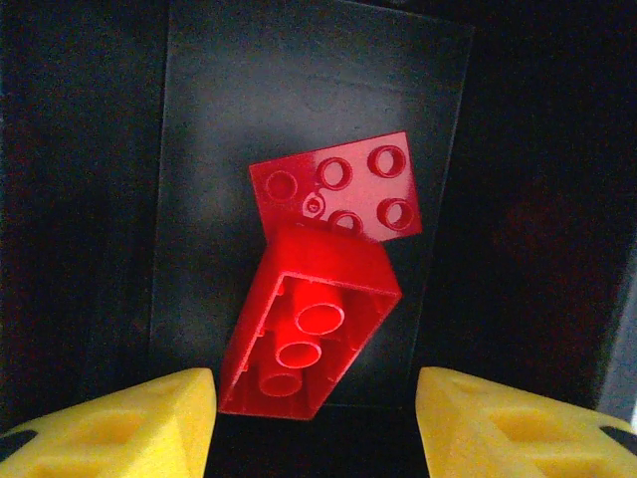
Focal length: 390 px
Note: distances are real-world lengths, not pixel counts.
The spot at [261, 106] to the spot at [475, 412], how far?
~10.4 centimetres
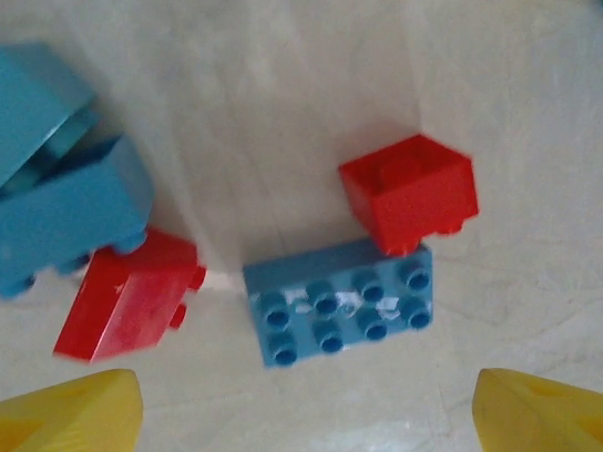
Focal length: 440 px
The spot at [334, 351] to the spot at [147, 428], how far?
~8.7 centimetres
